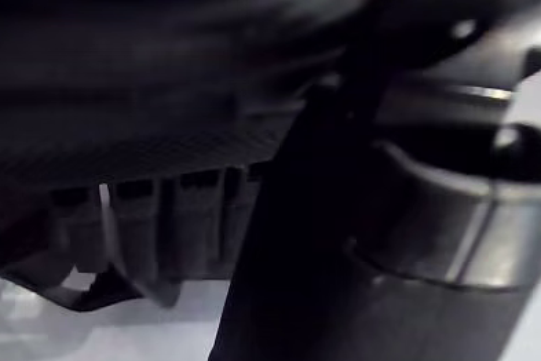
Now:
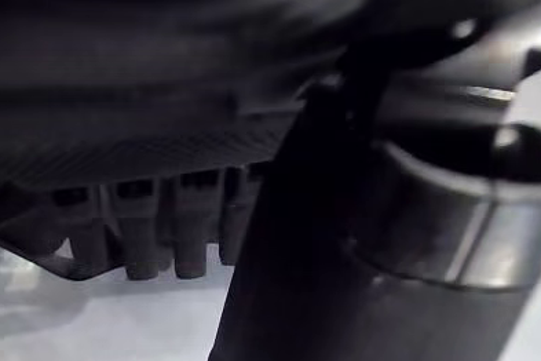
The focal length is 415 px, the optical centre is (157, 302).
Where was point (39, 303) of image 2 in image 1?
[42, 332]
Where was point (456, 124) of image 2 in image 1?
on the gripper
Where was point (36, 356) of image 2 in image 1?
out of view
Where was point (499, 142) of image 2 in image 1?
on the gripper
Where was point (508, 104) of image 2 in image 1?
on the gripper
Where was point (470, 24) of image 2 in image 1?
on the gripper
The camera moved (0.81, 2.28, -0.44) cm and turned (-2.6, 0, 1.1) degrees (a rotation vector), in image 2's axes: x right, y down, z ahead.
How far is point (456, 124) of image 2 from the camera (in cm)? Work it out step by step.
Same point in image 1: it moves with the camera, so can't triangulate
Depth: about 3.8 cm
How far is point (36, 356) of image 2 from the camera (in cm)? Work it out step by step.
Same point in image 1: out of view, so can't triangulate
Depth: about 76.2 cm
